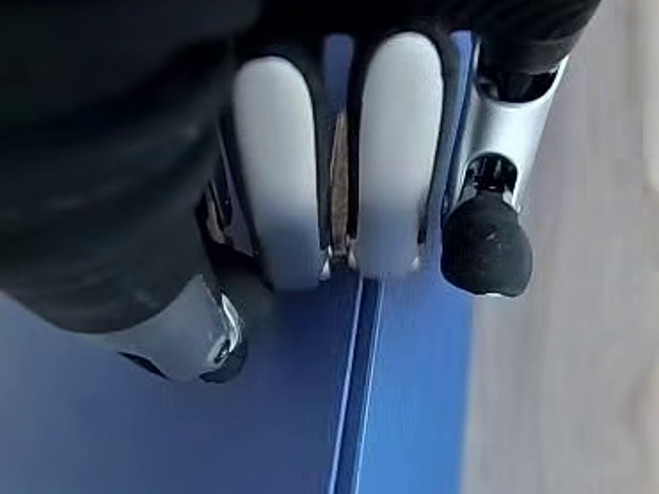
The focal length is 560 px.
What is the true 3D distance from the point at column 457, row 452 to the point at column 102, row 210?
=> Best guess: 4.2 inches.
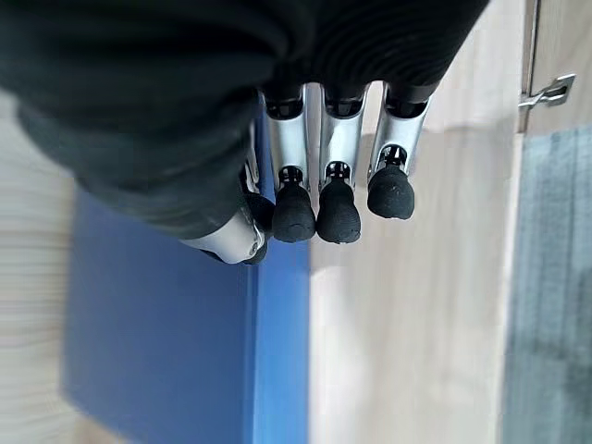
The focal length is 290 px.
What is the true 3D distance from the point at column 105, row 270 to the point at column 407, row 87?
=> Best guess: 8.6 inches.
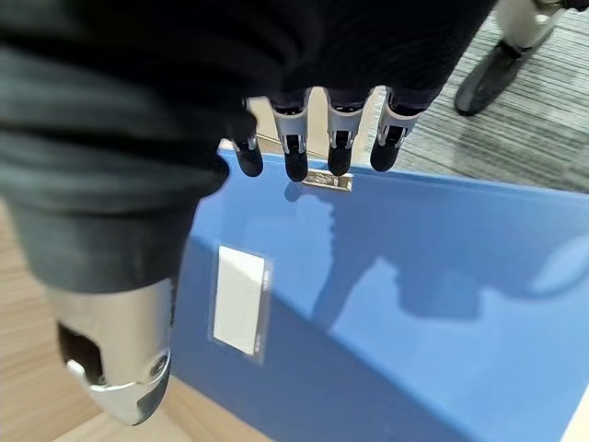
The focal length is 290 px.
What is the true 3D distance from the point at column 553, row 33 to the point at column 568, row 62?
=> Best guess: 2.3 inches.
